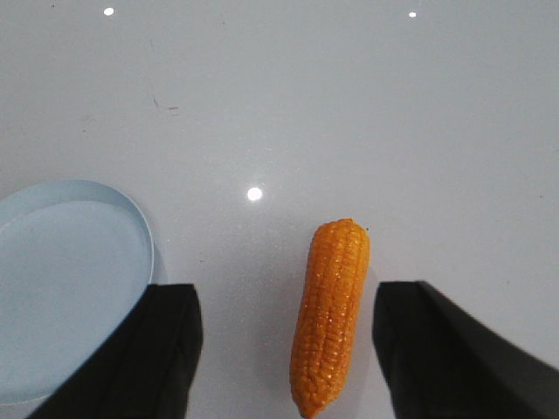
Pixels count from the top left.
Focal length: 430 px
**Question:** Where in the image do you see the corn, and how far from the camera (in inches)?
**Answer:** [329, 313], 11 inches

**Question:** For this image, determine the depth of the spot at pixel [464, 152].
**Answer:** The spot at pixel [464, 152] is at a depth of 15 inches.

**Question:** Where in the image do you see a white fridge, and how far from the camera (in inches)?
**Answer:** This photo doesn't show any white fridge.

